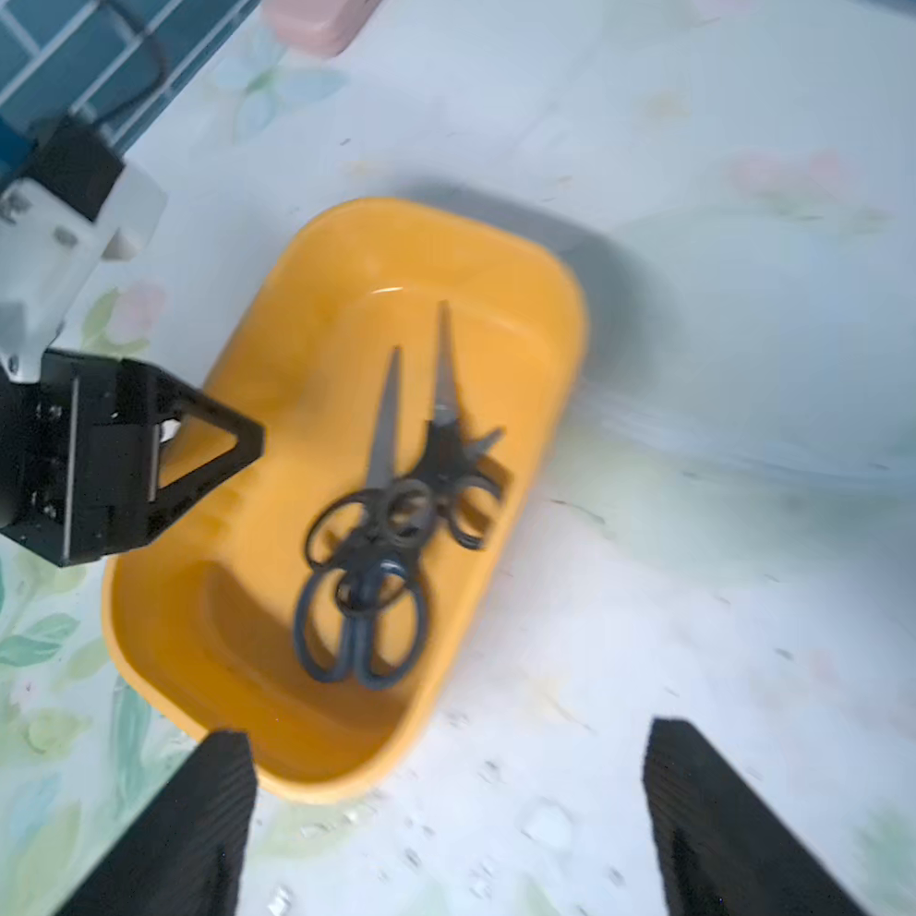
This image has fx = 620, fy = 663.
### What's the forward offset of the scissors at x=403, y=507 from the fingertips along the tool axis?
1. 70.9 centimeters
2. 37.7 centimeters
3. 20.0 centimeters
3

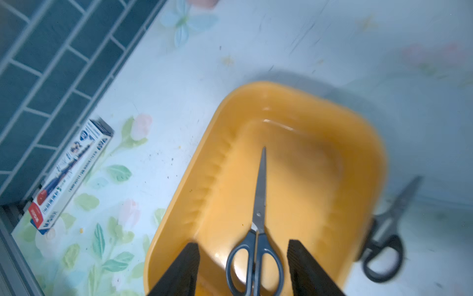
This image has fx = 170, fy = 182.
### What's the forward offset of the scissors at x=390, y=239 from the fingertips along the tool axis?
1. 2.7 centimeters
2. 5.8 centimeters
2

